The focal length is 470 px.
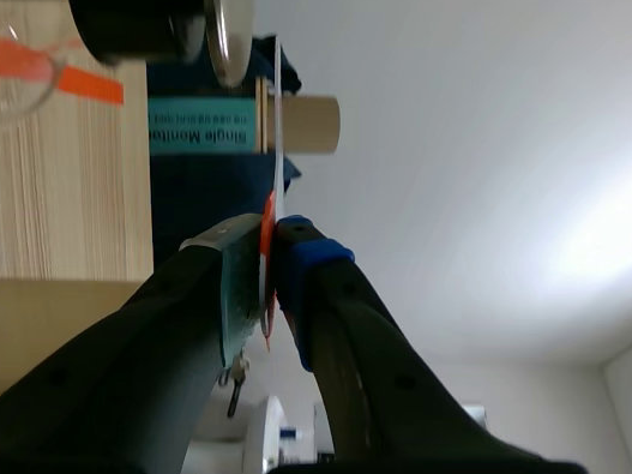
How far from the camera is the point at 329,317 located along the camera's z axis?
0.286 feet

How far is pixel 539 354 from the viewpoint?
7.618 feet

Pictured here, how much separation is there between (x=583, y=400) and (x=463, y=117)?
1954mm

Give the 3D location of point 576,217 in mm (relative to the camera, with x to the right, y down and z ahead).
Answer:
(791, -58, 1416)

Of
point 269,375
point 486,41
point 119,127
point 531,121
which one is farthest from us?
point 269,375

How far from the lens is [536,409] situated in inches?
93.79

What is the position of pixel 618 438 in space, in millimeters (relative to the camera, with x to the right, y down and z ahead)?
(1464, 976, 2279)

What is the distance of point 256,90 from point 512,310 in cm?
170.8

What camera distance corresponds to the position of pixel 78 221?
349 millimetres

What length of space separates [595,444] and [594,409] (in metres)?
0.162

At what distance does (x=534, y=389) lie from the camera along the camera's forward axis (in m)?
2.428

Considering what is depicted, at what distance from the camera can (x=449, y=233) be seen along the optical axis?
1.526m

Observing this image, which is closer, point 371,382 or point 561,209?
point 371,382

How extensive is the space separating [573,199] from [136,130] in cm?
128.7

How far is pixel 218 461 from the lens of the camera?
2172 mm

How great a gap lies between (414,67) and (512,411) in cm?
202.3

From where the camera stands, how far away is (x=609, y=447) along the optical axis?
2.268 metres

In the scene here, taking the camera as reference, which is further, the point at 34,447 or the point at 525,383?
the point at 525,383

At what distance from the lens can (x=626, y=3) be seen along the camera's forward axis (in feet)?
2.873

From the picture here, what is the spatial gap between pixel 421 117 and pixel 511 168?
0.320 m

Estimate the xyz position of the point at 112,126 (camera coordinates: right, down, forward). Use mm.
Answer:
(-174, -94, 396)

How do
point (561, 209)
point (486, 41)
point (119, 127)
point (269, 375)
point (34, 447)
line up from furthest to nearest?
1. point (269, 375)
2. point (561, 209)
3. point (486, 41)
4. point (119, 127)
5. point (34, 447)

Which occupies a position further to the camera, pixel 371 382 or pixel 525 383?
pixel 525 383
